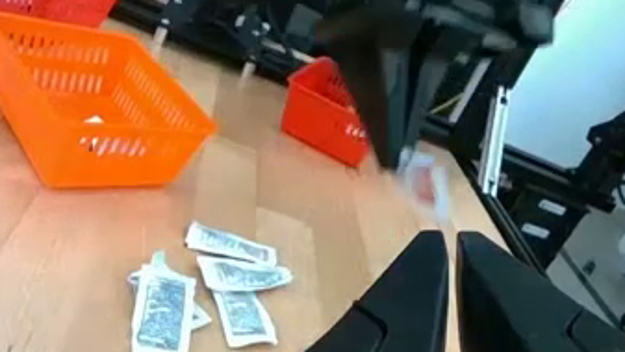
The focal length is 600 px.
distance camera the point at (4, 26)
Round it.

18 in

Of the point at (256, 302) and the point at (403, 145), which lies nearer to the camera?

The point at (403, 145)

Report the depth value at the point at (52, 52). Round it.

19 in

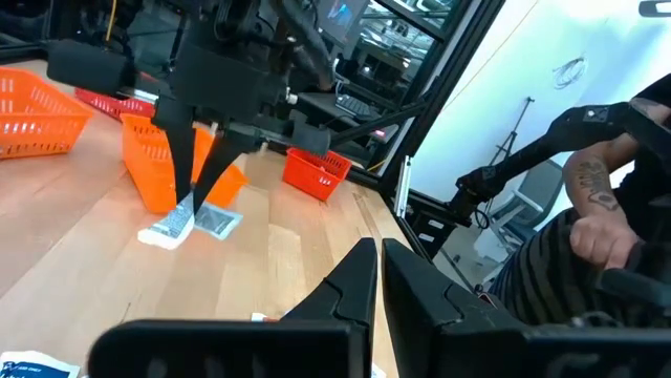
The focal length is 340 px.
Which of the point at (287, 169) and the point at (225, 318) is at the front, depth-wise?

The point at (225, 318)

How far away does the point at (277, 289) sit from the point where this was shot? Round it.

15 in

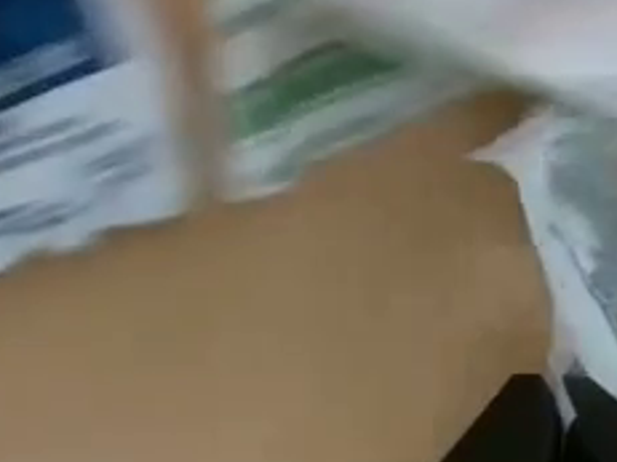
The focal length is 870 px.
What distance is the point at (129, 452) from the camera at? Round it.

5 in

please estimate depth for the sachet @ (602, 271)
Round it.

6 in

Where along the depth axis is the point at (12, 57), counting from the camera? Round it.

5 in

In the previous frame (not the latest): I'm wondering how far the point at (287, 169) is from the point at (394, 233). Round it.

10 in

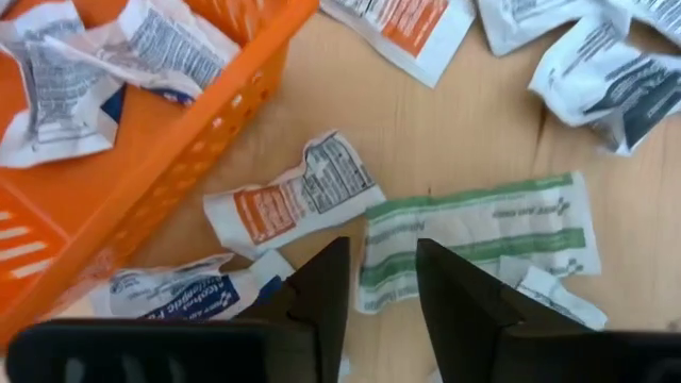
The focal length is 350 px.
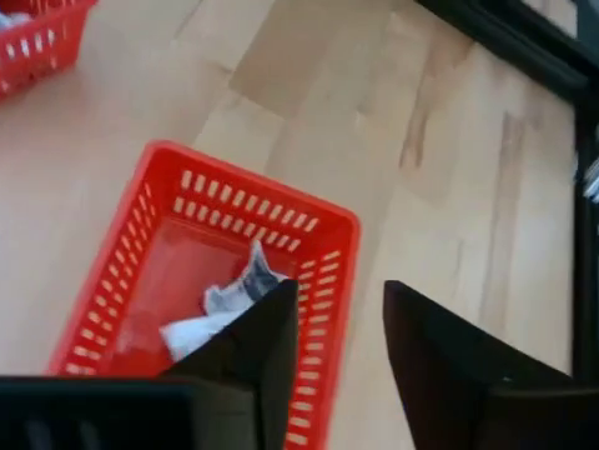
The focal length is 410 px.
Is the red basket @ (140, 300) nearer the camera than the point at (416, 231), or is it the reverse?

The red basket @ (140, 300)

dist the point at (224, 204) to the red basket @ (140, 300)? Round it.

3 in

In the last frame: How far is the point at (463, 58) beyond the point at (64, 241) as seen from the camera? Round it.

8 in

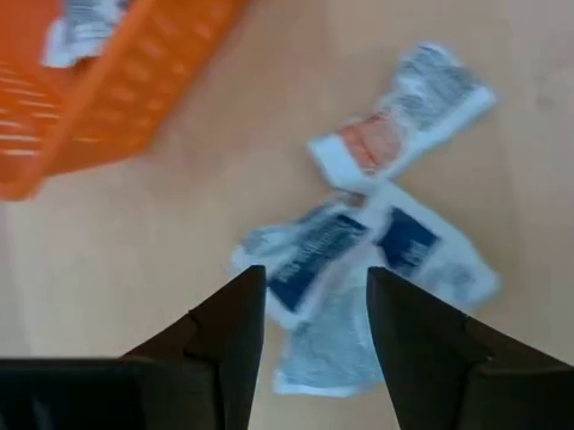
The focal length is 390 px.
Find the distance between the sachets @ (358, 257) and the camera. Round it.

5 in

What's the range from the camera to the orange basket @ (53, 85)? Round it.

6 in

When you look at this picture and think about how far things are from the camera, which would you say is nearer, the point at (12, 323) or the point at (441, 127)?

The point at (441, 127)

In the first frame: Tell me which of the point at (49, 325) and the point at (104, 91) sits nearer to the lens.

The point at (49, 325)

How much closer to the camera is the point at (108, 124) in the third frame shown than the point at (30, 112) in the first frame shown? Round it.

11 in

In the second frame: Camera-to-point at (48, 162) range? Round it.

15 in

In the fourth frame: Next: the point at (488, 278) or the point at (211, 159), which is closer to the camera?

The point at (488, 278)

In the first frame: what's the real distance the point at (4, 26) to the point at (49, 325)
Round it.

10 in

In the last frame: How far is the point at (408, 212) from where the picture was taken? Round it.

5 in

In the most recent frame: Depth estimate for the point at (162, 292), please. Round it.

6 in

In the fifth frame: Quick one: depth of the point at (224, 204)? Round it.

9 in

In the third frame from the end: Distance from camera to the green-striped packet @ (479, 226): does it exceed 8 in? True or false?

False

